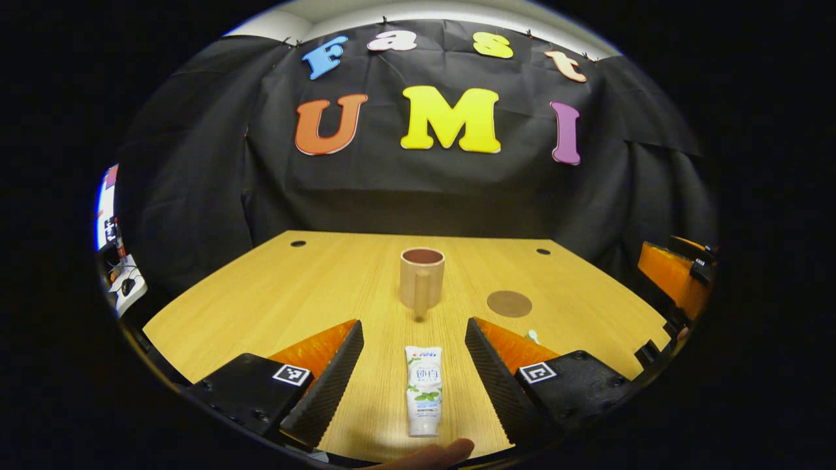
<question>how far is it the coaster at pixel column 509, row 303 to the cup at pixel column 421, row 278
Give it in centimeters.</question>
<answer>About 19.6 cm.</answer>
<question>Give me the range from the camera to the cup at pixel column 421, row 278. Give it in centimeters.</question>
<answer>About 28.5 cm.</answer>
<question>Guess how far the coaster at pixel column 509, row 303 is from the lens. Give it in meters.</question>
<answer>About 0.349 m.</answer>
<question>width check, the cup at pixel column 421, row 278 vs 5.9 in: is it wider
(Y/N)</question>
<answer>N.</answer>
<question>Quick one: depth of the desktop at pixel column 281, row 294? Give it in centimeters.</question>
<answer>About 32.8 cm.</answer>
